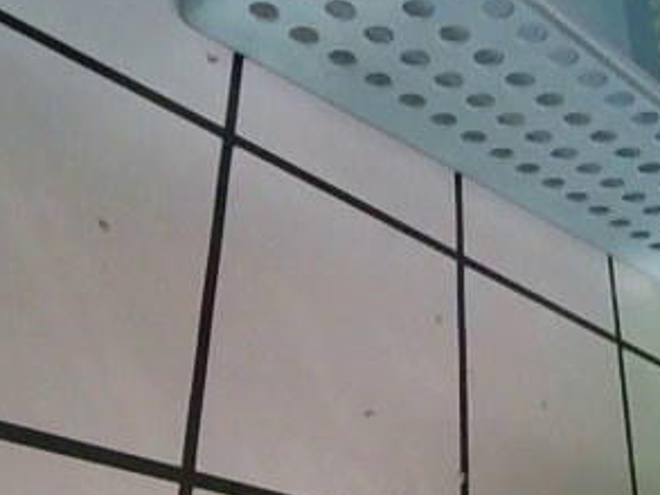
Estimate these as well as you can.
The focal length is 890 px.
Q: Give me the range from the camera to the surface at 537,95. (in cm)
A: 28.0
Q: Compared with the surface at 384,374, is the surface at 618,433 closer to the camera?
A: no
Q: In this picture, how far from the camera is the surface at 584,156? (in cm)
A: 31.0
Q: The surface at 631,235 farther than the surface at 239,68 by? (in cm)
A: 9.2
